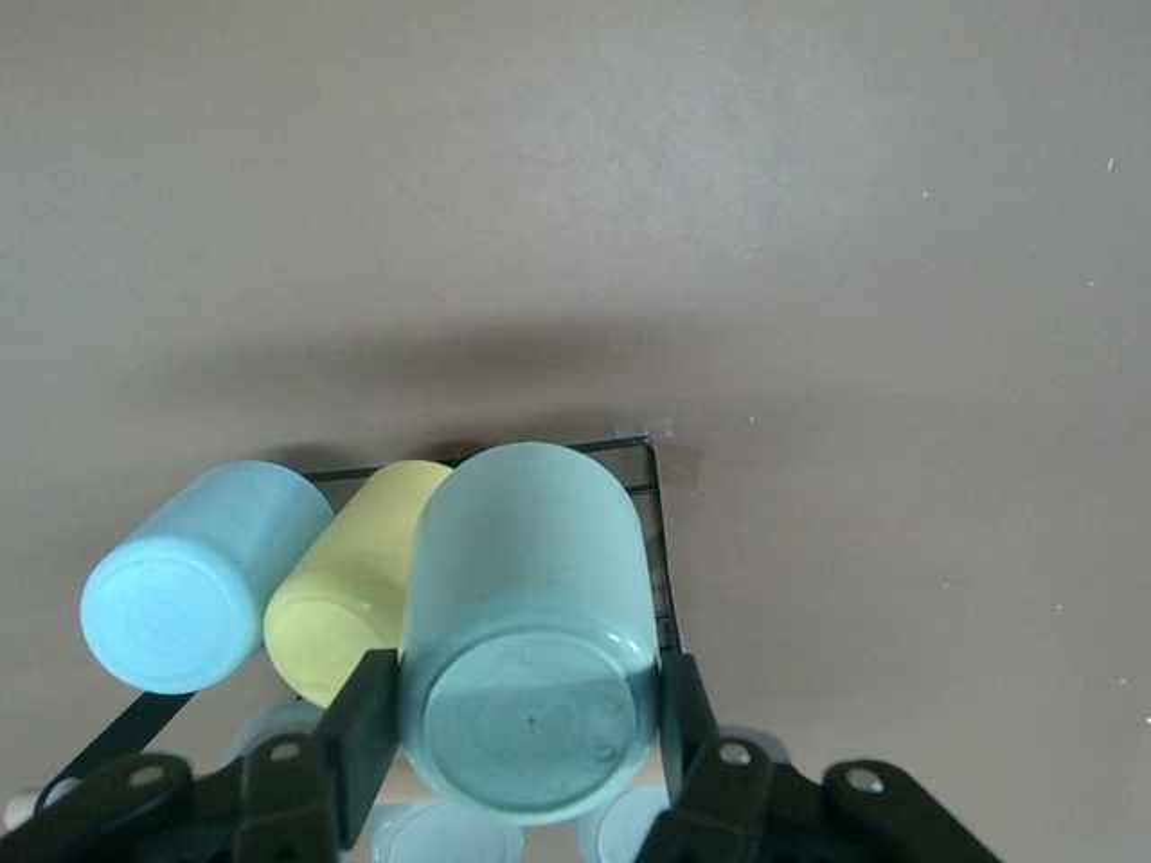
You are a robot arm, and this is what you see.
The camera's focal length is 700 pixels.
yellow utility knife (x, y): Not in this picture
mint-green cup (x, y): (524,648)
